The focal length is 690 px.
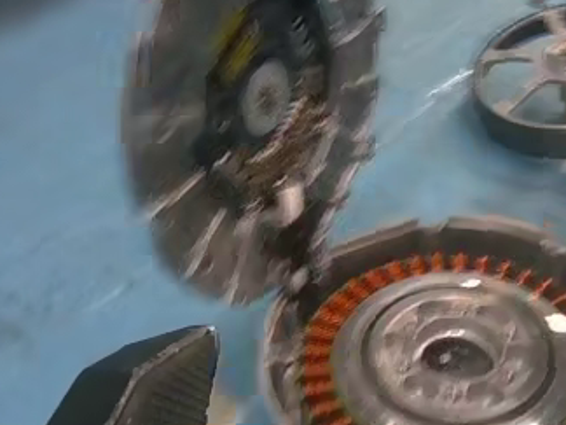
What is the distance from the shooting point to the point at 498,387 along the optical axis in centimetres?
15.1

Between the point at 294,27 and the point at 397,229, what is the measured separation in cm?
6.4

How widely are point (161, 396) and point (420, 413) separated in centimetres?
8.2

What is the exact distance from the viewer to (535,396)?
0.147 m

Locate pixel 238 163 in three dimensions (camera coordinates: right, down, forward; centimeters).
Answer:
(-0.9, -1.1, 15.8)

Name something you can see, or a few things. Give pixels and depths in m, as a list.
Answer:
- housing [462, 382]: 0.154 m

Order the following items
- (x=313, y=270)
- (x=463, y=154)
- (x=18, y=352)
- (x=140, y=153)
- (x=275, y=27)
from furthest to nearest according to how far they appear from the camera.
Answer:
(x=463, y=154) > (x=18, y=352) > (x=313, y=270) > (x=275, y=27) > (x=140, y=153)

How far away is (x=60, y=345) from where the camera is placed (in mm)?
237

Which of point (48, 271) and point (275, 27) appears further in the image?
point (48, 271)

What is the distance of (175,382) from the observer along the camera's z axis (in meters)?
0.087

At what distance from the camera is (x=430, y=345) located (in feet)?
0.537

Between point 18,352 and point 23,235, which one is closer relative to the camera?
point 18,352

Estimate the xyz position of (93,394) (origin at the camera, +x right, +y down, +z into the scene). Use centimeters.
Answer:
(-2.1, 2.0, 7.8)

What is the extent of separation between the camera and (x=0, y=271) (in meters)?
0.273

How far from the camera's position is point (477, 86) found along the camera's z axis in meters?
0.302

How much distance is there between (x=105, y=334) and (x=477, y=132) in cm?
17.5

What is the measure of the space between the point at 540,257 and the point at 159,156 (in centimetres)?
10.4

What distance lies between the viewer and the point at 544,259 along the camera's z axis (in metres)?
0.178
